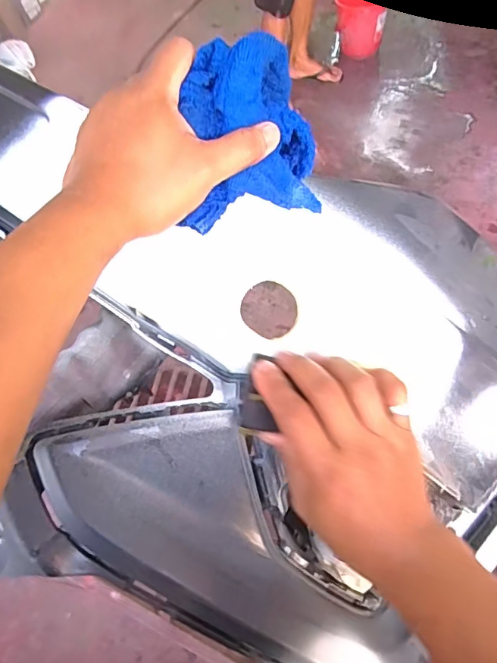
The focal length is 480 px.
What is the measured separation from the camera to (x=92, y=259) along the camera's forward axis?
28.0cm

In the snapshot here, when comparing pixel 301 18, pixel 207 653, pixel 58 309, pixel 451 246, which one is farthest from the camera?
pixel 301 18

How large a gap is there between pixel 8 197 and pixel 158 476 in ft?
0.817

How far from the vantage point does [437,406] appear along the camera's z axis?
0.409m

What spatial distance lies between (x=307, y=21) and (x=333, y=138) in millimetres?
563

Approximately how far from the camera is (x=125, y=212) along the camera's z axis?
29.8 cm

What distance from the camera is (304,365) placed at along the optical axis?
1.089 feet

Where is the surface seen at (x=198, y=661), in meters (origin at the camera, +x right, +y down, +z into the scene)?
(-0.121, 0.790, 1.153)

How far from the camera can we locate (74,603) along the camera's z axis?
1.248m

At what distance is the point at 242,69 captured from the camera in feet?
1.032

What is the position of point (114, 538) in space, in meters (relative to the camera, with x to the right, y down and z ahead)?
(-0.093, 0.144, 0.335)

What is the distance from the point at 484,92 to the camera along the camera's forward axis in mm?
2183

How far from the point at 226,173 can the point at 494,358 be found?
0.924 ft

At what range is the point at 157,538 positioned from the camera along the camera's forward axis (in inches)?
13.73

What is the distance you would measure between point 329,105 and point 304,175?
2143 mm

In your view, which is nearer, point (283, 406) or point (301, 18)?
point (283, 406)

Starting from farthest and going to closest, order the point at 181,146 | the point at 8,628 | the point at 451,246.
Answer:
the point at 8,628
the point at 451,246
the point at 181,146

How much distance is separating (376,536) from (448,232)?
282 mm

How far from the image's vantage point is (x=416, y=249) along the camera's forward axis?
1.360 ft

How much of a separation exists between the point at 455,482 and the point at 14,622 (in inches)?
51.63

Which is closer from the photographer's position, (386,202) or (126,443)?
(126,443)

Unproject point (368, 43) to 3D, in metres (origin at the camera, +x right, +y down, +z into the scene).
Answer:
(0.586, -1.402, 2.350)

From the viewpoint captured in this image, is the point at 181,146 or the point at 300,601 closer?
the point at 181,146
